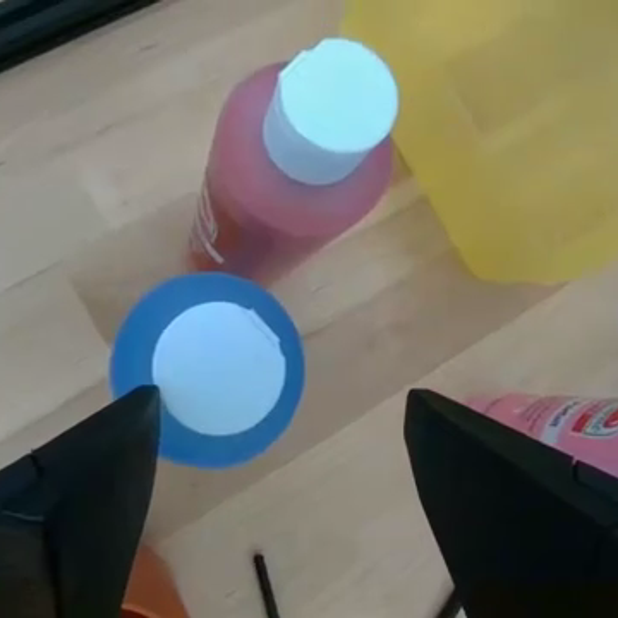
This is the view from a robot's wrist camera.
How do I reposition the tool tip sideways and up or down so it's aimed at the red-pink bottle seen at <301, 163>? [metres] 0.007 metres right, 0.044 metres up.
Would you say the blue paint bottle seen at <206, 371> is left or right of the gripper? Left.
What is the forward (approach-axis) distance from the jaw tips to the blue paint bottle seen at <206, 371>? [metres] 0.011 metres.
What's the camera's distance to the red-pink bottle seen at <301, 163>? [metres] 0.133 metres.
